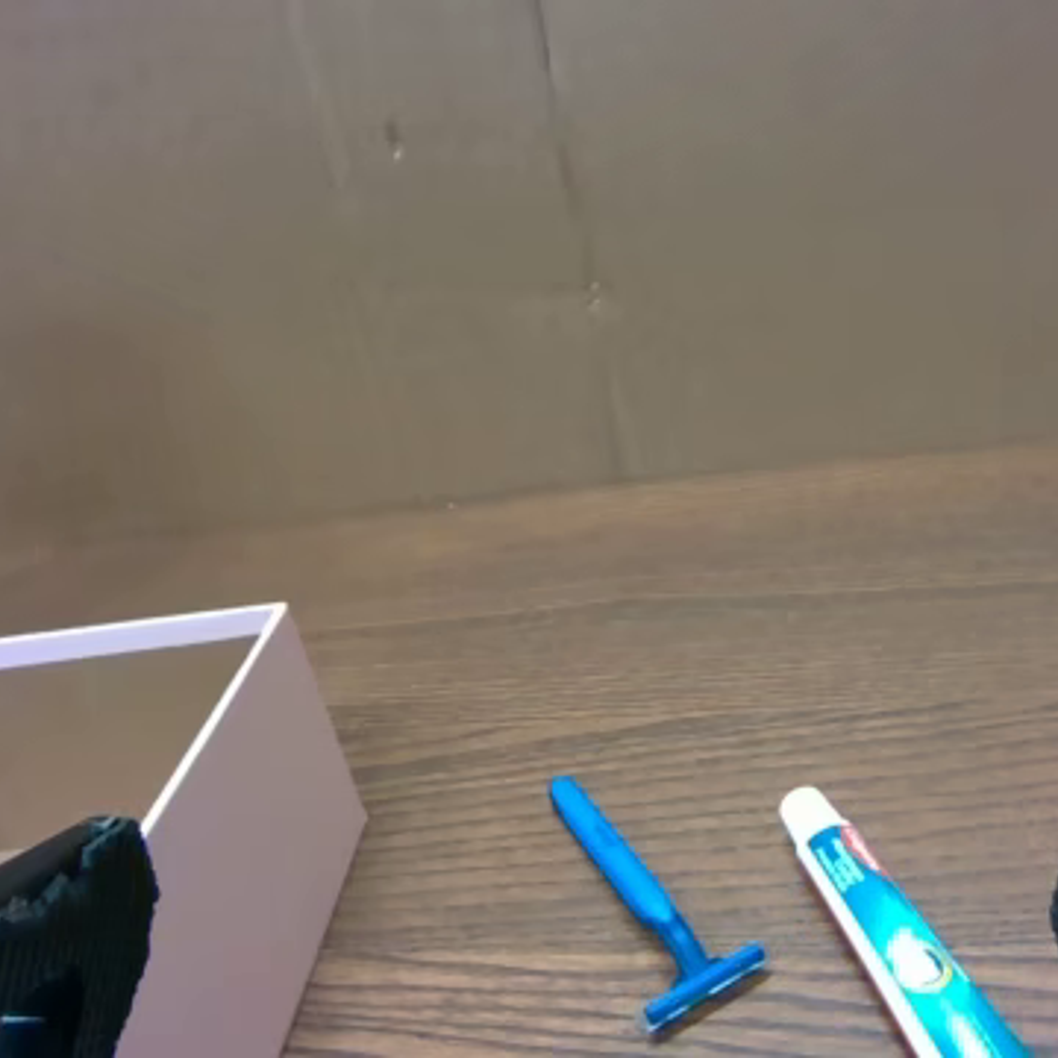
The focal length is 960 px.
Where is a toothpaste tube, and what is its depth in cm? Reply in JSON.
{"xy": [880, 927], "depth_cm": 27.5}
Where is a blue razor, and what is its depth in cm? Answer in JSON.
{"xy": [645, 900], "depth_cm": 30.4}
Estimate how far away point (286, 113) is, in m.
0.562
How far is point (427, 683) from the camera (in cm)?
46.9
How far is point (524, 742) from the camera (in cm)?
41.5
